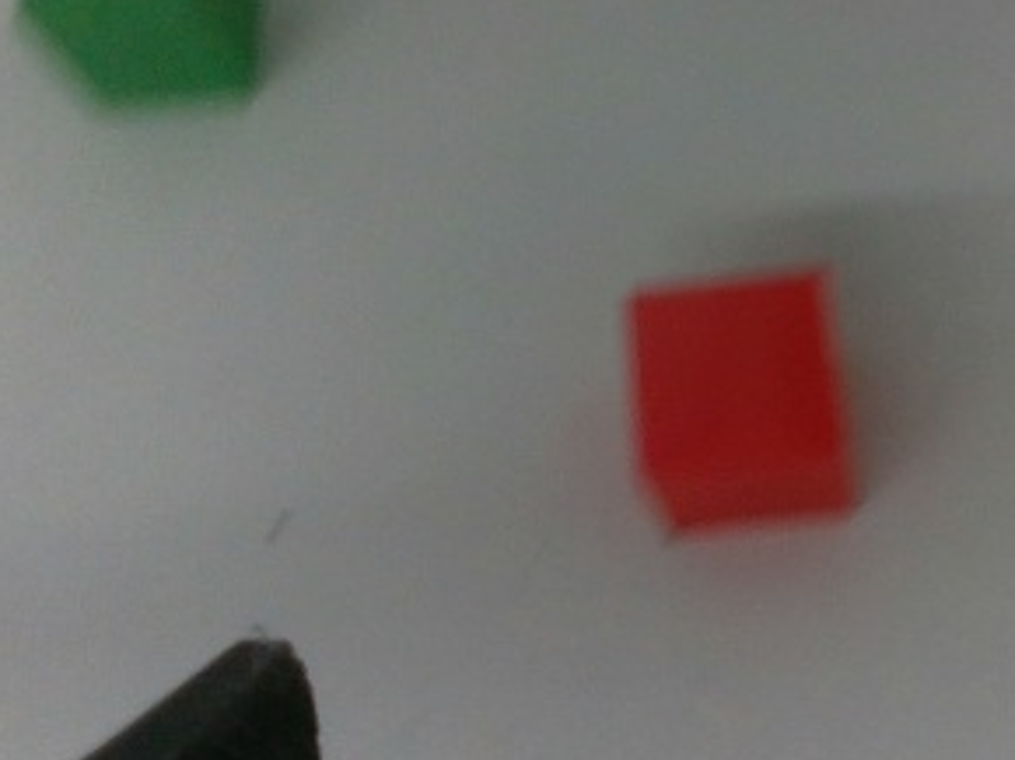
### So the gripper opens to 20 millimeters. Is the red cube near (x=736, y=383) narrow enough for it? Yes or no?
no

### Picture the camera frozen in place: which way must the red cube near (x=736, y=383) move to reach the horizontal centre of the image?
left

